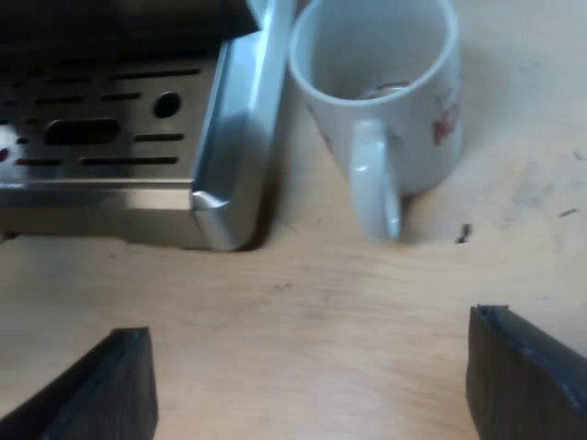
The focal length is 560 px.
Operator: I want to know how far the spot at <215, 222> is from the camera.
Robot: Approximately 0.314 m.
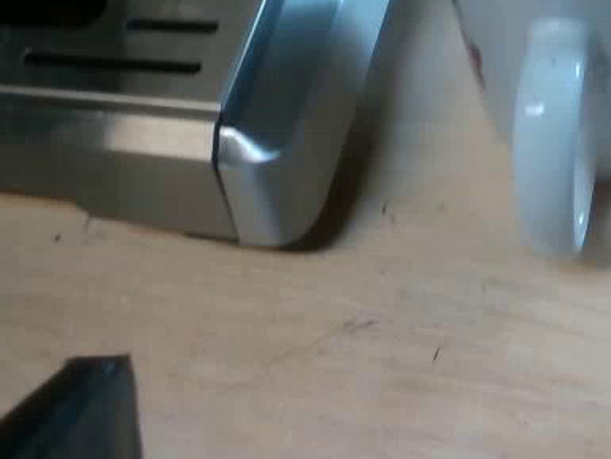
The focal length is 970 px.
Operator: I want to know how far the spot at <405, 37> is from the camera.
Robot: Approximately 0.362 m.
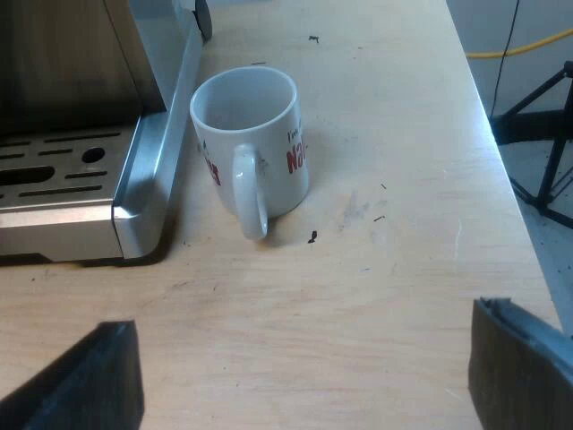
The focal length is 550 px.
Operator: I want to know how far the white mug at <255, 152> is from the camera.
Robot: Approximately 0.392 m.
